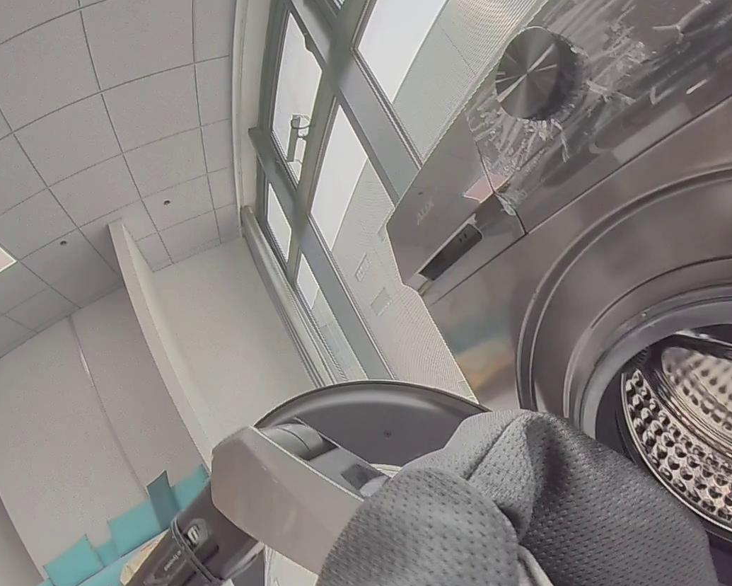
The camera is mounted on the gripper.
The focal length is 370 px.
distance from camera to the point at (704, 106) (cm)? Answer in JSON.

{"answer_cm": 12.2}

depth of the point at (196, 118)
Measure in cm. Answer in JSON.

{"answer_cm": 274.2}

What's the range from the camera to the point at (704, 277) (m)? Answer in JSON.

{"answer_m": 0.156}

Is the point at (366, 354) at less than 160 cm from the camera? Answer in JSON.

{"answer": false}

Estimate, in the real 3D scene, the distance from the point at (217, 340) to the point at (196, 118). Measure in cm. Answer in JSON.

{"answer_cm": 223.6}

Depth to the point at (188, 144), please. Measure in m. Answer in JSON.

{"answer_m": 2.927}

